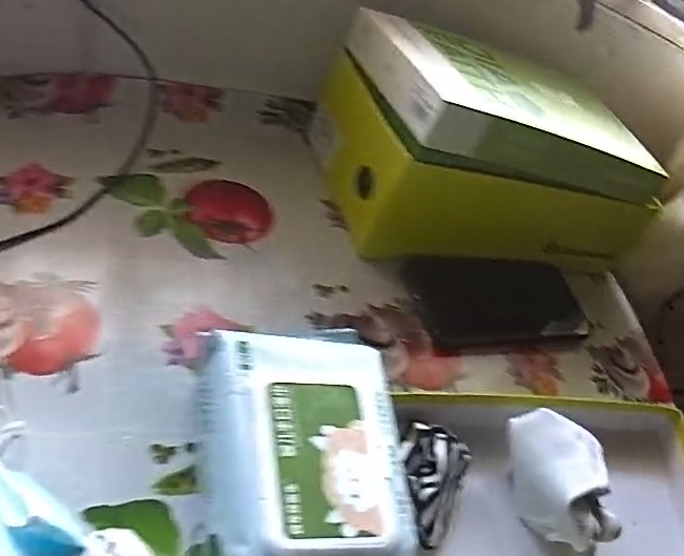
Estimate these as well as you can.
Question: the camera and the spot at <68, 416> more than 23 inches apart? Reply YES or NO.
Answer: NO

Question: What's the z-distance of the spot at <28, 449> from the camera, in inches? Number only.
Answer: 12.0

Question: quick check: the spot at <465, 125> or the spot at <492, 346> closer to cam?
Answer: spot at <465, 125>

Question: I'd like the distance from the camera to the spot at <653, 467>. Answer in inches. Number only.
Answer: 18.1

Question: How far apart are the spot at <68, 416> and the spot at <489, 404> in real space, point to point, in inches? Number only.
Answer: 10.0

Question: So how far away from us is the spot at <166, 215> in this picture, in inches? Number only.
Answer: 17.6

Question: How far away from the viewer does the spot at <489, 404> sit, in inches? Number only.
Answer: 15.7

Question: I need the actual distance from the spot at <28, 449> to the spot at <492, 346>, not the on-screen one. Answer in inches. Number only.
Answer: 12.9

